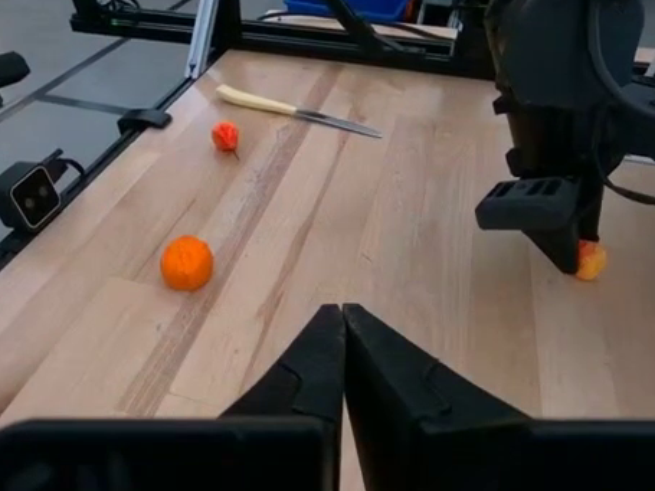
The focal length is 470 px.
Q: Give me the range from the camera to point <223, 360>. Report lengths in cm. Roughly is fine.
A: Its depth is about 31 cm.
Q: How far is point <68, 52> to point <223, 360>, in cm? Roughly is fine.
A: About 301 cm apart.
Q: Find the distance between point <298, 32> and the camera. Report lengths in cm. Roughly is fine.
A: Its depth is about 70 cm.
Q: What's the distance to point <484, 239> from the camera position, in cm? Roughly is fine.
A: It's 42 cm away.
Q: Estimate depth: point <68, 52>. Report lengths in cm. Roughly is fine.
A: 263 cm from the camera.
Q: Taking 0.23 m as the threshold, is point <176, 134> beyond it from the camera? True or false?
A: True
